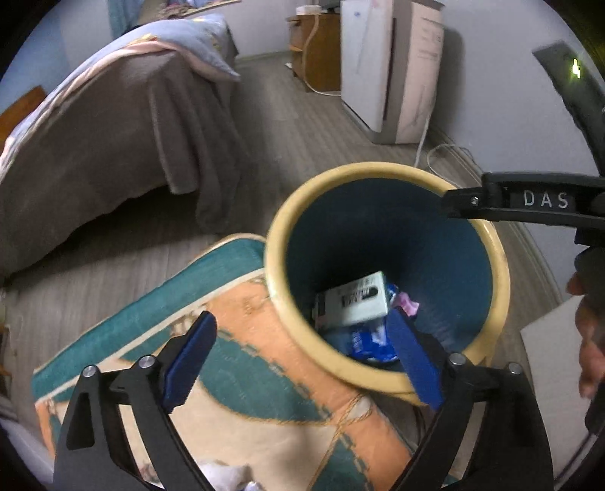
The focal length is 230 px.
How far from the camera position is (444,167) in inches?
26.97

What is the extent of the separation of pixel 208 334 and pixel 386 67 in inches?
31.01

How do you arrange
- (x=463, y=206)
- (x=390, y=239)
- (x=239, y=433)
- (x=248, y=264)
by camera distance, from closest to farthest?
(x=463, y=206) < (x=239, y=433) < (x=248, y=264) < (x=390, y=239)

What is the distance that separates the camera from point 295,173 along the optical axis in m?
0.680

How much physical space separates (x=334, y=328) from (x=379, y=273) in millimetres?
111

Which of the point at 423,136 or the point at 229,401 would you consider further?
the point at 423,136

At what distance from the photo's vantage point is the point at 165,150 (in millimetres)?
367

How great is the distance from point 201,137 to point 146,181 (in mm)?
178

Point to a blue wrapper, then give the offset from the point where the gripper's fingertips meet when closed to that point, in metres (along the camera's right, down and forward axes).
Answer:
(368, 342), offset (0.104, 0.111, 0.207)

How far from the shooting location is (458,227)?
0.248 metres

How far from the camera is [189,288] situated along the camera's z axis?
21.5cm

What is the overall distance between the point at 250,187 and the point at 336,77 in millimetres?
927

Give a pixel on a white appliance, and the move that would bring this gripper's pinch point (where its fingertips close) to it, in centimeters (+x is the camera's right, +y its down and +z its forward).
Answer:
(389, 67), offset (26.4, -59.1, 38.2)

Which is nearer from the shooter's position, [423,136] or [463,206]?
[463,206]

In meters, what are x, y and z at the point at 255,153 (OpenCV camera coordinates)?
(-0.169, -0.340, 0.761)

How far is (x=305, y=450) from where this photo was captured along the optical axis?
13.5 centimetres

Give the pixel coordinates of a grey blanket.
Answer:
[113,125]

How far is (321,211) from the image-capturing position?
10.73 inches

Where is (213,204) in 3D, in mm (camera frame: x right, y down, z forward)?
(-222, -111, 538)

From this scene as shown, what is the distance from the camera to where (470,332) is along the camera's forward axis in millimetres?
183

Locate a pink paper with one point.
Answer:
[406, 304]
